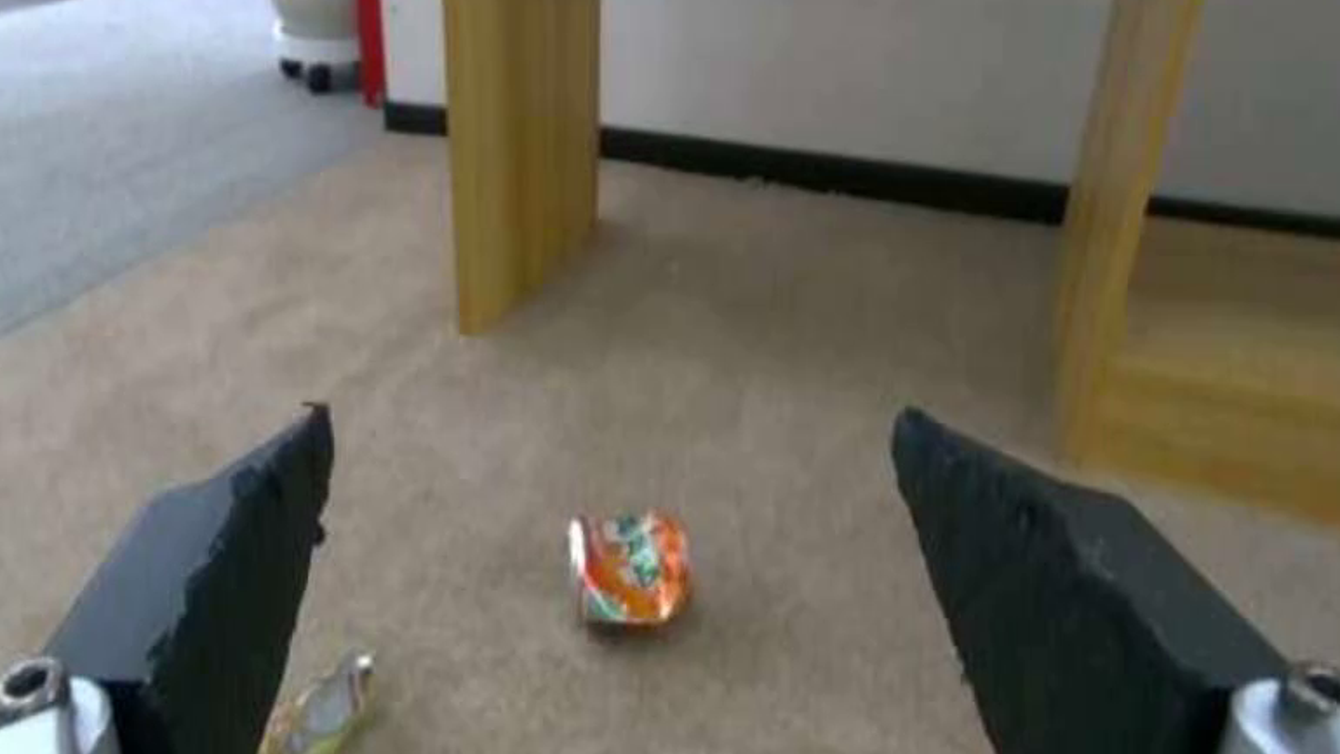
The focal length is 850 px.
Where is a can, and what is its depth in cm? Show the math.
Location: (630, 568)
Opposite edges: (572, 579), (688, 565)
Size in the image = √((688 − 572)² + (579 − 565)²) = 117 px
Physical size ≈ 9.3 cm
Distance = focal length × physical size ÷ size in the image = 850 × 9.3 ÷ 117 = 67.6 cm
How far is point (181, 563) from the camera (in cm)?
9.3
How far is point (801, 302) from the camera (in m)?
1.13
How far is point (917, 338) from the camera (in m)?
1.05
